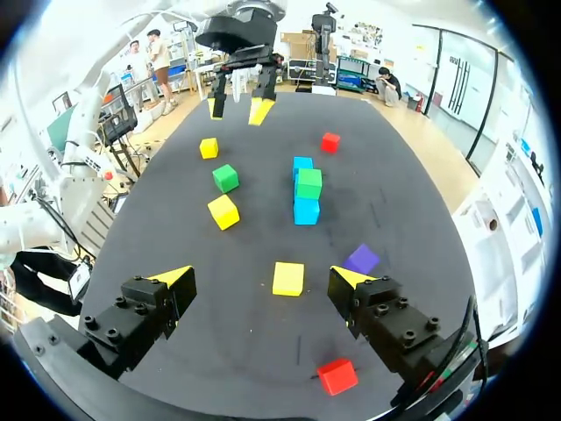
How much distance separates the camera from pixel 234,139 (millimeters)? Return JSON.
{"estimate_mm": 406}
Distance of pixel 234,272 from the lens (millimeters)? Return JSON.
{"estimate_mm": 214}
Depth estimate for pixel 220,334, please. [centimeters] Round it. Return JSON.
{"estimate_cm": 16}
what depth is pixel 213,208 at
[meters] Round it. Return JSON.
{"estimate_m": 0.24}
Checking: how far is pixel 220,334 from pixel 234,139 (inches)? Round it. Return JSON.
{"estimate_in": 15}
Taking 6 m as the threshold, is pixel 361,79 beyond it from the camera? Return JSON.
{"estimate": false}
